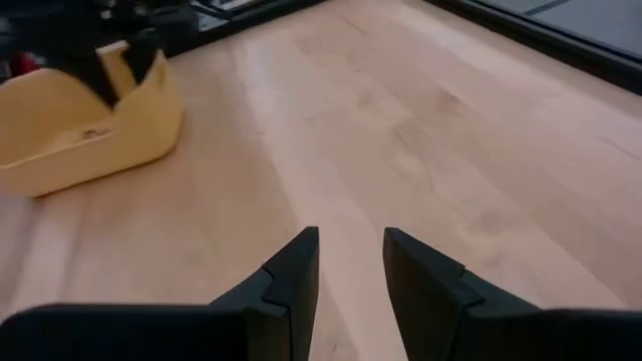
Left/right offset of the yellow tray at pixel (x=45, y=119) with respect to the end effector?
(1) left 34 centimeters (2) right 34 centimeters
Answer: (1) left 34 centimeters
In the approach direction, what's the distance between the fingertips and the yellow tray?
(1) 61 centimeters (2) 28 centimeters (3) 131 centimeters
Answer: (2) 28 centimeters
